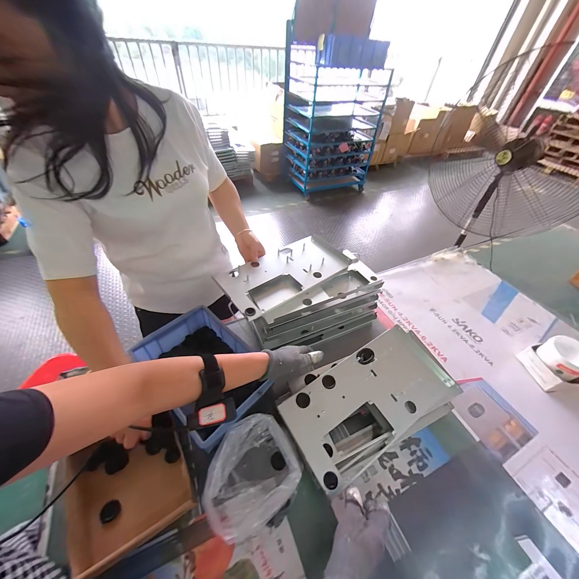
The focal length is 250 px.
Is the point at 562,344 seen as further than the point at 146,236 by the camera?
Yes

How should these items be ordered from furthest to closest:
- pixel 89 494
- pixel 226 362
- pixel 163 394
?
pixel 89 494, pixel 226 362, pixel 163 394

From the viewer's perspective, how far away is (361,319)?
0.730 m

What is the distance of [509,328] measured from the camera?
0.778 metres

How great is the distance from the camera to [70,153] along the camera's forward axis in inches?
17.12

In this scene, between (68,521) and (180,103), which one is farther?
(180,103)

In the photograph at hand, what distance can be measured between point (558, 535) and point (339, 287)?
621 mm

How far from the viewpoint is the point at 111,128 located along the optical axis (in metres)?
0.453

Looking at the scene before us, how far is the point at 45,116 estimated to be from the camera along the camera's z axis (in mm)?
363

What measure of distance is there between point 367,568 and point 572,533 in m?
0.438

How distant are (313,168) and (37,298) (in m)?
2.584

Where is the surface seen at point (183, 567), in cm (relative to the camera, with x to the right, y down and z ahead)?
(-17.0, 44.8, 39.7)

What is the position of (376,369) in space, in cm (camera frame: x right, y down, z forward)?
(20.1, 18.3, 56.8)

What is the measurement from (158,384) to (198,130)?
0.563 metres

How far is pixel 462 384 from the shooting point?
633 millimetres

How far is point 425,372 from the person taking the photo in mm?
554

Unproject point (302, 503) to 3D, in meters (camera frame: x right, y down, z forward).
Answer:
(0.026, 0.430, 0.494)

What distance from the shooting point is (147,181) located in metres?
0.510

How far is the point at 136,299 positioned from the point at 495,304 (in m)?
1.140

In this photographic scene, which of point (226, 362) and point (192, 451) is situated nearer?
point (226, 362)

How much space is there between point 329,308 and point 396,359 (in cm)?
19.8

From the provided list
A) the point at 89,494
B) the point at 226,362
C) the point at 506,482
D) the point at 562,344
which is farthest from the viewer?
the point at 562,344

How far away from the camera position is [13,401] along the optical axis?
0.213 m
